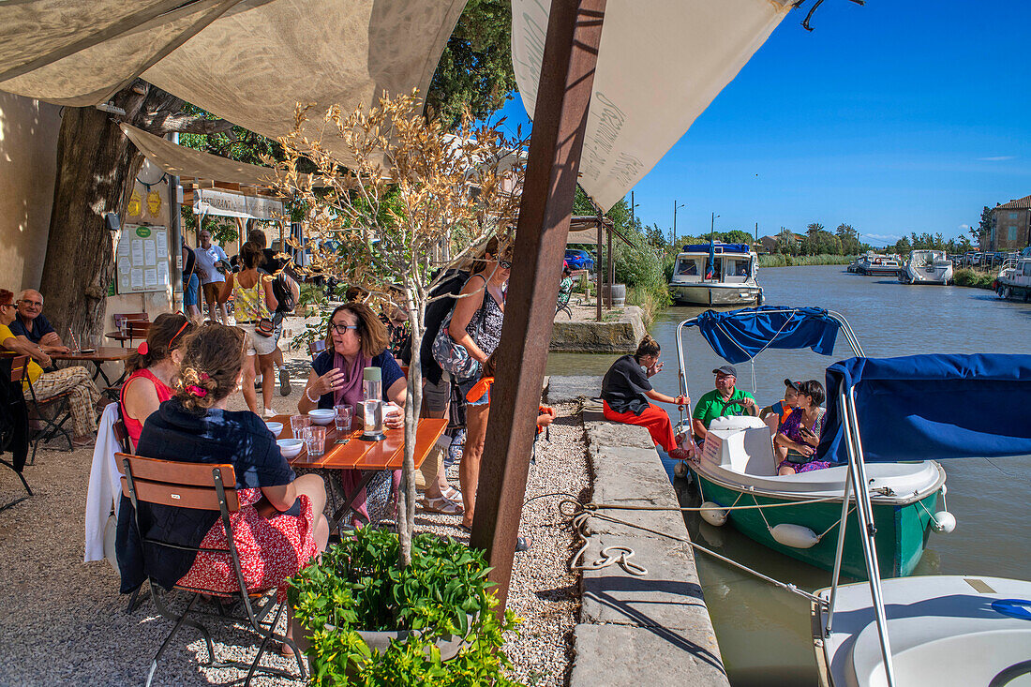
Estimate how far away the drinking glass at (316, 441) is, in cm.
332.2
